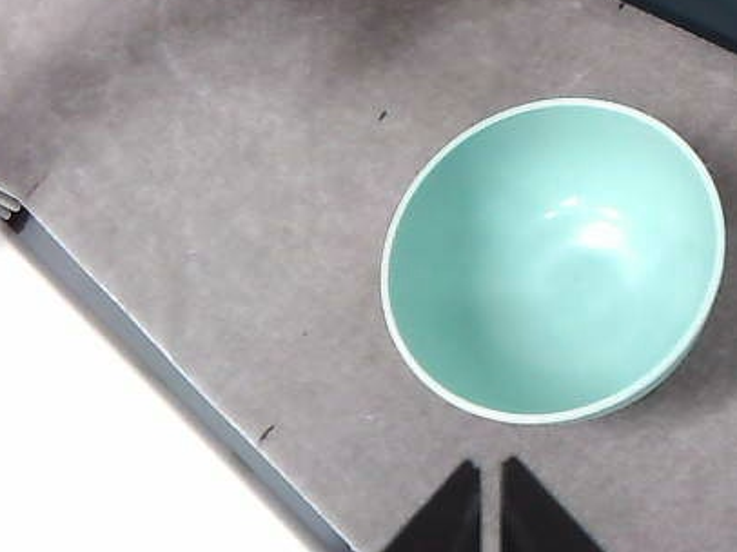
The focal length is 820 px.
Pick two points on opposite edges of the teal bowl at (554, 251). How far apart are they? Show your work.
Physical span ≈ 12.3 cm
Edge pixels: (383, 260), (723, 260)
Span in the image = 723 - 383 = 340 px
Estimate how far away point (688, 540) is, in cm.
28.1
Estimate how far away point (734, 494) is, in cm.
28.2
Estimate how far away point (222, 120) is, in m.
0.426
